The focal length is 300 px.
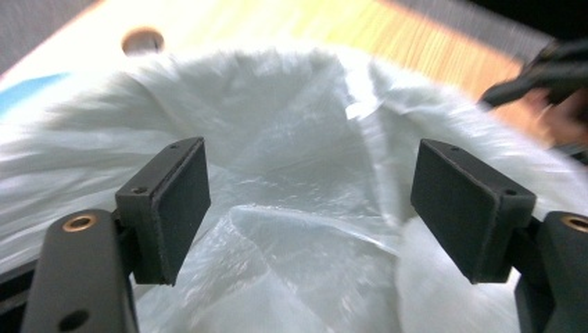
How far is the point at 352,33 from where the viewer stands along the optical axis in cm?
40.5

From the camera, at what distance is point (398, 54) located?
0.399 m

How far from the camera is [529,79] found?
24.7 cm

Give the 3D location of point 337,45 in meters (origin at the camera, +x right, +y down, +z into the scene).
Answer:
(0.058, -0.159, 0.394)

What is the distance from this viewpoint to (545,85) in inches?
9.54

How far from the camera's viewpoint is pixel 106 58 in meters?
0.348

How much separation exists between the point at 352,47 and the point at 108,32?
30.5 centimetres

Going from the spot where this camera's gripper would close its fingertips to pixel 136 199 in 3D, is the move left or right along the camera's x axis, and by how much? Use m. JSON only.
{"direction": "left", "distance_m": 0.042}

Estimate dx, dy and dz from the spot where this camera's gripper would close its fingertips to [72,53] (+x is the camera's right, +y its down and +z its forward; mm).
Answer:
(-261, -127, 239)

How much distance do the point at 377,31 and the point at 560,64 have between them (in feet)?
0.729

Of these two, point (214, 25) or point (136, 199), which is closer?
point (136, 199)

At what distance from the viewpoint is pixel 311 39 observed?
0.392 metres

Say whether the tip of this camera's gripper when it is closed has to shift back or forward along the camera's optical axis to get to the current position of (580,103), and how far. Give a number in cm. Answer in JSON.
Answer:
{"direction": "forward", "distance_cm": 13.8}

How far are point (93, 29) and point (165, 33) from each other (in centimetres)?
8.5

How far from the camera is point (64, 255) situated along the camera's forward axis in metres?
0.061

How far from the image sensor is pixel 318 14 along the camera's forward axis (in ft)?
1.351

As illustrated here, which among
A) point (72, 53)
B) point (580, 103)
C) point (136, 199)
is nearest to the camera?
point (136, 199)

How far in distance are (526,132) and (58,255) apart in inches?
18.17

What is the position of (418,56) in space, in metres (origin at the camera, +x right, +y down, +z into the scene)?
(0.167, -0.148, 0.403)

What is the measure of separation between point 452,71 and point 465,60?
0.106 feet

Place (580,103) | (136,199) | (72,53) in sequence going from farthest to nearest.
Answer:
(72,53), (580,103), (136,199)

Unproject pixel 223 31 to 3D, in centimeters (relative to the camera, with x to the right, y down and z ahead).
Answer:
(-8.9, -17.2, 38.2)

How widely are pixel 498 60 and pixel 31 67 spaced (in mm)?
587

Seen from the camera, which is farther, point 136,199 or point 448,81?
point 448,81

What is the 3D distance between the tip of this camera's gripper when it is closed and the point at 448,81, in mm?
361

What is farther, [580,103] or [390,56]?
[390,56]

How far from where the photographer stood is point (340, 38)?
0.399 metres
